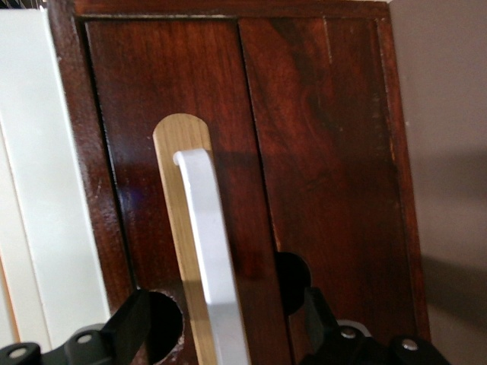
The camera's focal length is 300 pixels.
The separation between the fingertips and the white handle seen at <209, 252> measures 39 millimeters.
